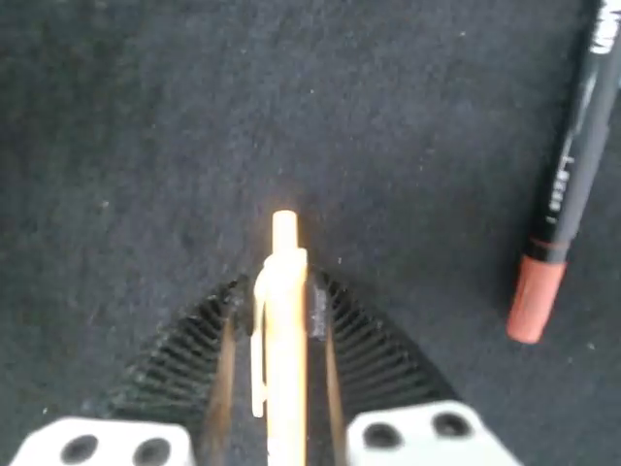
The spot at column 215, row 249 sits 12.8 cm from the camera.
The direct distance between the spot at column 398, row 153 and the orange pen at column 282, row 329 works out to 5.8 cm.
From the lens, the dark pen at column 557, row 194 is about 11.5 cm away.
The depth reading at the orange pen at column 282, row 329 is 12.6 cm.
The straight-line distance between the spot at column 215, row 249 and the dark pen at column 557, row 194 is 9.4 cm.
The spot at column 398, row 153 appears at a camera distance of 11.5 cm.
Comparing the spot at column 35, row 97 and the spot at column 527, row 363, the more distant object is the spot at column 527, row 363.
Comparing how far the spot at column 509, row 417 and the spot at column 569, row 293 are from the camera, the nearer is the spot at column 569, row 293.
